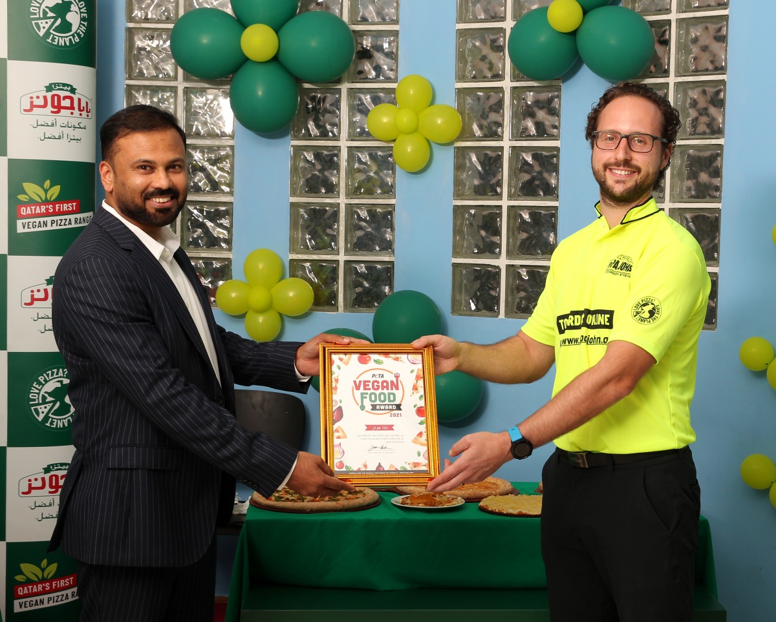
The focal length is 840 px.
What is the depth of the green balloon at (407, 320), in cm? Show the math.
Edge pixels: (372, 320), (442, 320)
Real span ~ 31.3 cm
Apparent span = 442 - 372 = 70 px
Depth = focal length * real span / apparent span = 840 * 31.3 / 70 = 375.6 cm
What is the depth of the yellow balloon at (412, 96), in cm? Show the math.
Edge pixels: (416, 74), (416, 113)
Real span ~ 17.8 cm
Apparent span = 113 - 74 = 39 px
Depth = focal length * real span / apparent span = 840 * 17.8 / 39 = 383.4 cm
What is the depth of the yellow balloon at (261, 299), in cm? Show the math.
Edge pixels: (259, 286), (259, 312)
Real span ~ 12.8 cm
Apparent span = 312 - 286 = 26 px
Depth = focal length * real span / apparent span = 840 * 12.8 / 26 = 413.5 cm
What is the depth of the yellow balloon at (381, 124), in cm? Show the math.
Edge pixels: (383, 103), (383, 141)
Real span ~ 17.7 cm
Apparent span = 141 - 103 = 38 px
Depth = focal length * real span / apparent span = 840 * 17.7 / 38 = 391.3 cm
